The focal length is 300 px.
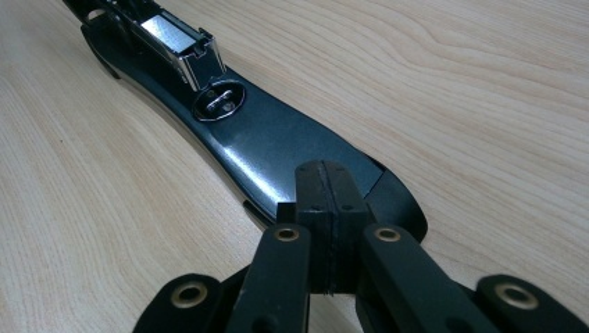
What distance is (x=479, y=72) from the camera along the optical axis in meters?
0.16

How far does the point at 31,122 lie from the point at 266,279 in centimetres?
20.1

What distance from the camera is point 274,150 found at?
0.434 feet

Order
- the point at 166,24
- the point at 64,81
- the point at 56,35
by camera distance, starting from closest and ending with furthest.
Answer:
the point at 166,24 < the point at 64,81 < the point at 56,35

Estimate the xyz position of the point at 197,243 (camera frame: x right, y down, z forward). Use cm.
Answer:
(-4.1, 3.3, 12.7)

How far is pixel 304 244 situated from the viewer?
66 mm

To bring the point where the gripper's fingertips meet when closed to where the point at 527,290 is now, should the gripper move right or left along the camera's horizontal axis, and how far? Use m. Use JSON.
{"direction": "right", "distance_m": 0.033}

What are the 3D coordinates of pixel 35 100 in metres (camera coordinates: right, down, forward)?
(-0.163, -0.041, 0.189)

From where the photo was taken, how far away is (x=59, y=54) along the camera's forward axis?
21.4cm

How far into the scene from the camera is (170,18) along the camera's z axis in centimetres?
14.5

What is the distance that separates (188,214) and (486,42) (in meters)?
0.19

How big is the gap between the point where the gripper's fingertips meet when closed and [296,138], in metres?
0.03

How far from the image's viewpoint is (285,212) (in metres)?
0.09

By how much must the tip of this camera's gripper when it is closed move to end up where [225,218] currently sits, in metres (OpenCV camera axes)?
(-0.039, 0.016, 0.020)

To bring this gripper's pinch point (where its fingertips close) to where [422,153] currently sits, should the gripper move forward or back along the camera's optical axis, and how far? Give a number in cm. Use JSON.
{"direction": "forward", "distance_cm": 2.7}

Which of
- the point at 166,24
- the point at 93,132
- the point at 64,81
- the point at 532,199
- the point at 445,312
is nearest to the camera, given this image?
the point at 445,312

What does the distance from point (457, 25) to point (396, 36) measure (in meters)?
0.04

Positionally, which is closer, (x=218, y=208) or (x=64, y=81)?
(x=218, y=208)

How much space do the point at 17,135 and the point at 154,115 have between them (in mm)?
83

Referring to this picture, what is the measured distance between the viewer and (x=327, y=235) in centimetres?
7.5

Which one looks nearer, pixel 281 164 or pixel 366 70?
pixel 281 164

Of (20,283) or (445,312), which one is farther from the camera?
(20,283)

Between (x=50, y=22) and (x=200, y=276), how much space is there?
0.938ft

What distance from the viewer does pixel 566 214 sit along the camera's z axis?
0.12 meters

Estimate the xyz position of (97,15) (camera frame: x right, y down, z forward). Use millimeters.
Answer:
(-121, -93, 185)

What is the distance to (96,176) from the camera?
0.15 m

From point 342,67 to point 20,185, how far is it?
0.601ft
